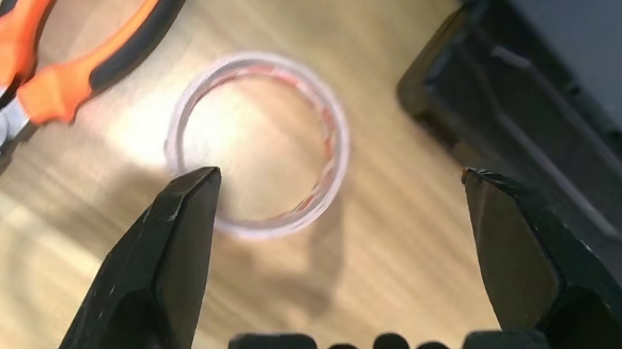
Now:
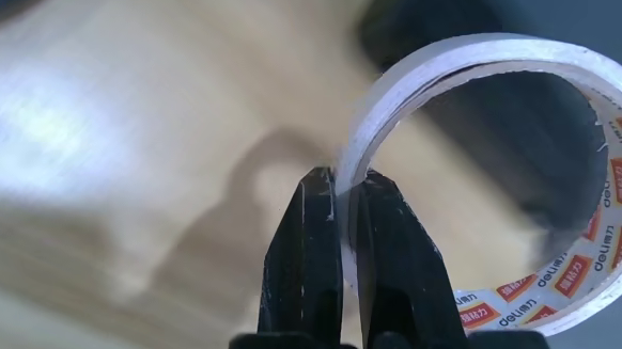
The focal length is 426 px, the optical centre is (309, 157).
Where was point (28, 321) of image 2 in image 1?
hidden
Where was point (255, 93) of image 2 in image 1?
[294, 132]
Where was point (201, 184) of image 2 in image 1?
[238, 202]
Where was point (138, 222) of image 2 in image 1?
hidden
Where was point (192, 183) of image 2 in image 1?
[231, 200]
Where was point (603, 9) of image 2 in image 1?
out of view
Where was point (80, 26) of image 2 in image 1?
[164, 78]
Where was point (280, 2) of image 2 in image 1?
[327, 55]
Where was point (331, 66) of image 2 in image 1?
[369, 111]
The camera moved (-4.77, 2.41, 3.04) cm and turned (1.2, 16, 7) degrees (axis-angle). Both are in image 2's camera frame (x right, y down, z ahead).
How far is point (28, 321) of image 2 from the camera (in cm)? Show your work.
Match in image 1: hidden, so can't triangulate
Estimated depth ≈ 12.7 cm
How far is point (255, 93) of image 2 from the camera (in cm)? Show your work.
Match in image 1: (294, 132)
Lens distortion: small
Without the rotation = (294, 132) rotated by (-1.2, -16, -7) degrees = (168, 150)
Disparity in x = 168 - 255 = -87 px
Pixels from centre = 168 - 309 = -141 px
Depth = (focal length · move right - pixels from centre · move ahead) / disparity = (426 · (-4.77) - (-141) · 3.04) / (-87) = (-2032.02 - (-428.64)) / (-87) = -1603.38 / (-87) = 18.4 cm
